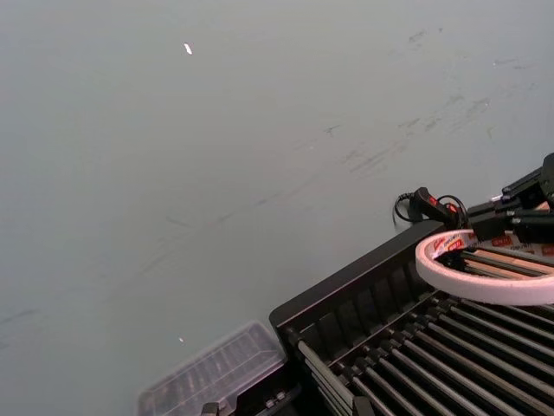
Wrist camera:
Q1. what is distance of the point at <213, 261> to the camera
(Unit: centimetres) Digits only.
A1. 42.6

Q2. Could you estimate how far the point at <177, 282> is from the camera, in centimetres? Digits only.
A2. 41.8

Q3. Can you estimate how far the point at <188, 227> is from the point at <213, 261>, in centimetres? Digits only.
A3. 5.4

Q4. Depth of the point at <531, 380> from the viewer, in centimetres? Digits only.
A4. 28.5

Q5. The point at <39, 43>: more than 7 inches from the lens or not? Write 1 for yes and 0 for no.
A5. 1

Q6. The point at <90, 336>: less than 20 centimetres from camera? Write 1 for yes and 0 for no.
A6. 0

